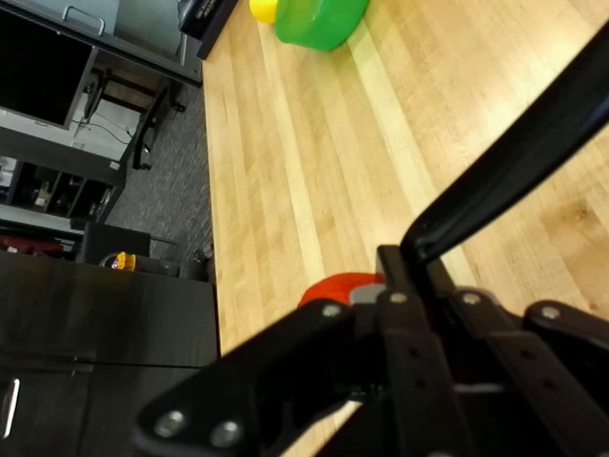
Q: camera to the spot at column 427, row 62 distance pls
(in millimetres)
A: Close to 369 mm.
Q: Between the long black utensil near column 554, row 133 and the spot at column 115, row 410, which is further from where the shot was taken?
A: The spot at column 115, row 410 is farther.
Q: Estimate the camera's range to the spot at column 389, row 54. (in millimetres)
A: The spot at column 389, row 54 sits about 411 mm away.
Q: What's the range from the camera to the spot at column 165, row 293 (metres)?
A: It's about 2.723 m away.
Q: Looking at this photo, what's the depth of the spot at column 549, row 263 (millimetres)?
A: 253 mm from the camera.
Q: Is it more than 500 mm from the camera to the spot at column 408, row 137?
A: No
